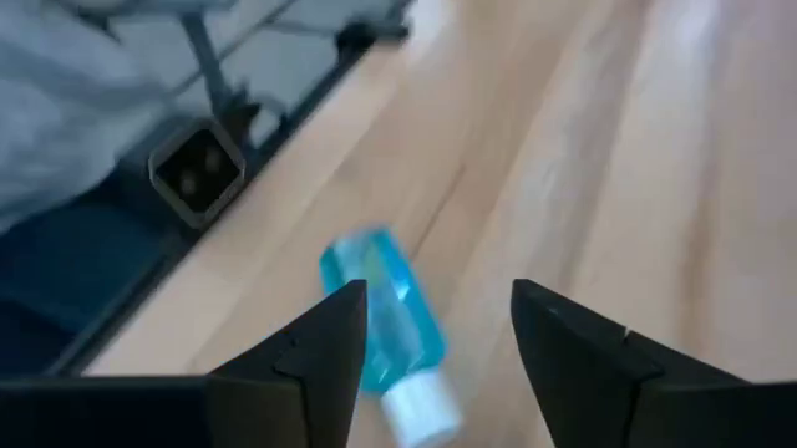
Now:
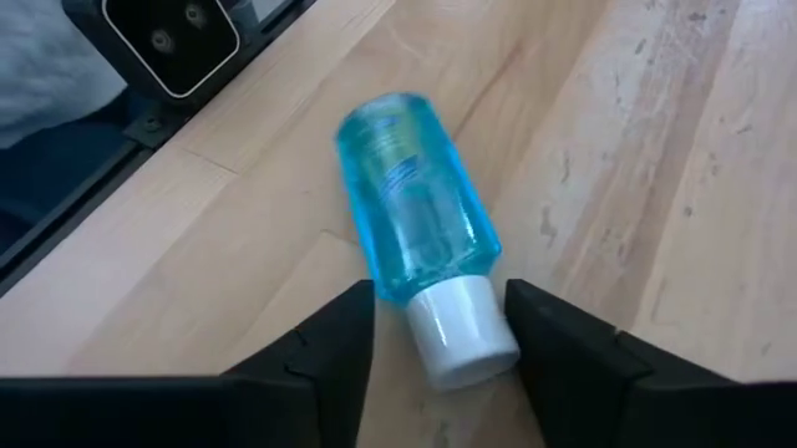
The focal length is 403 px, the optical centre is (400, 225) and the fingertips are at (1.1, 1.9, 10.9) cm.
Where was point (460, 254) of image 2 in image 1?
[416, 358]
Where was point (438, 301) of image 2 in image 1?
[404, 392]
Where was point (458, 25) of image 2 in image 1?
[417, 153]
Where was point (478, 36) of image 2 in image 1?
[432, 163]
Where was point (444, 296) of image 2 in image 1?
[407, 388]
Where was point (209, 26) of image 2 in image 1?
[221, 167]
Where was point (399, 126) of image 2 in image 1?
[363, 261]
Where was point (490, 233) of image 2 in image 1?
[440, 333]
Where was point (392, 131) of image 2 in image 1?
[359, 265]
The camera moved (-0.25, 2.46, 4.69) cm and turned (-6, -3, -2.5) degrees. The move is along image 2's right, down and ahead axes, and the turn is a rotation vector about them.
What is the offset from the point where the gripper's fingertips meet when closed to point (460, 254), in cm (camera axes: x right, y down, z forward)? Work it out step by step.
In image 1: (416, 358)
Lens distortion: small
Corrected for the turn = (416, 358) rotated by (6, 3, 2.5) degrees = (432, 314)
Shift in y = 314 − 254 = 60 px
Pixels from centre = 314 − 225 = 89 px
Depth = (focal length × move down − pixels from centre × move ahead) ÷ shift = (403 × 2.46 − 89 × 4.69) ÷ 60 = (991.38 − 417.41) ÷ 60 = 573.97 ÷ 60 = 9.6 cm
Right of the camera = (x − centre x) × depth ÷ focal length = (460 − 400) × 9.6 ÷ 403 = 1.4 cm
Down from the camera = (y − centre y) × depth ÷ focal length = (254 − 225) × 9.6 ÷ 403 = 0.7 cm
Offset = (right, down, depth) − fingertips = (1.4, 0.7, 9.6) − (1.1, 1.9, 10.9) = (0.3, -1.2, -1.3) cm
Between the fingers? maybe
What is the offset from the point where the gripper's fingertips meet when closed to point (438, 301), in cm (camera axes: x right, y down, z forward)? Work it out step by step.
In image 1: (404, 392)
Lens distortion: small
Corrected for the turn = (404, 392) rotated by (6, 3, 2.5) degrees = (418, 345)
Shift in y = 345 − 301 = 44 px
Pixels from centre = 345 − 225 = 120 px
Depth = (focal length × move down − pixels from centre × move ahead) ÷ shift = (403 × 2.46 − 120 × 4.69) ÷ 44 = (991.38 − 562.8) ÷ 44 = 428.58 ÷ 44 = 9.7 cm
Right of the camera = (x − centre x) × depth ÷ focal length = (438 − 400) × 9.7 ÷ 403 = 0.9 cm
Down from the camera = (y − centre y) × depth ÷ focal length = (301 − 225) × 9.7 ÷ 403 = 1.8 cm
Offset = (right, down, depth) − fingertips = (0.9, 1.8, 9.7) − (1.1, 1.9, 10.9) = (-0.2, -0.1, -1.2) cm
Between the fingers? yes
